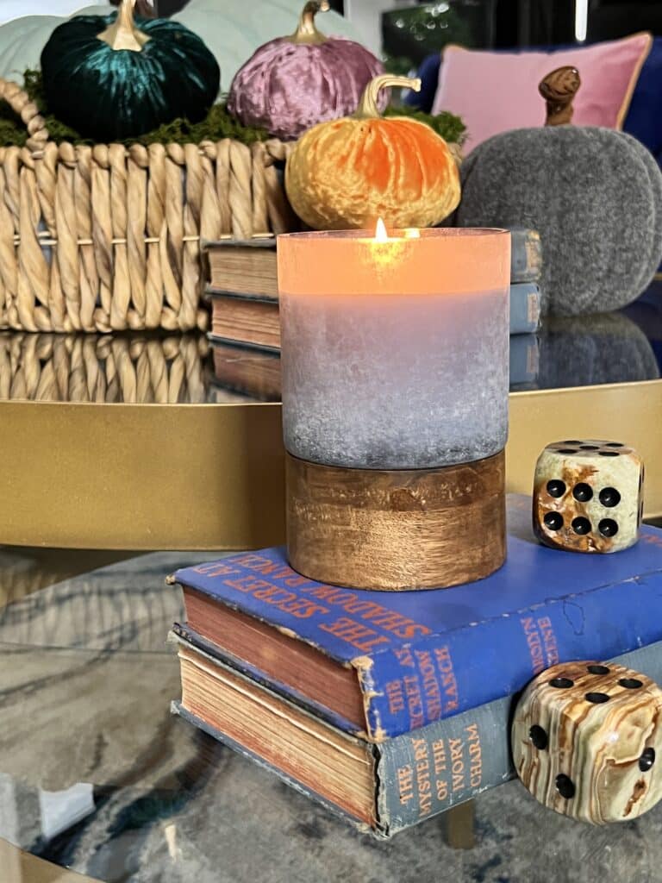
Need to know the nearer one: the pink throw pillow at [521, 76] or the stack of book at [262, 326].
It looks like the stack of book is nearer.
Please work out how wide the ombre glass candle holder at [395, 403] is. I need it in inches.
I'd say 4.2 in.
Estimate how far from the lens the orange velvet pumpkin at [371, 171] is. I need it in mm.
I'd estimate 1063 mm.
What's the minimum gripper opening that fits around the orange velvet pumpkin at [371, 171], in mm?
It's about 117 mm across.
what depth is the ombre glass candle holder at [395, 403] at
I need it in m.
I'd say 0.754 m.
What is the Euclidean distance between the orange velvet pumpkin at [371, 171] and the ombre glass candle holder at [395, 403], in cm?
Roughly 35.0 cm in a straight line.
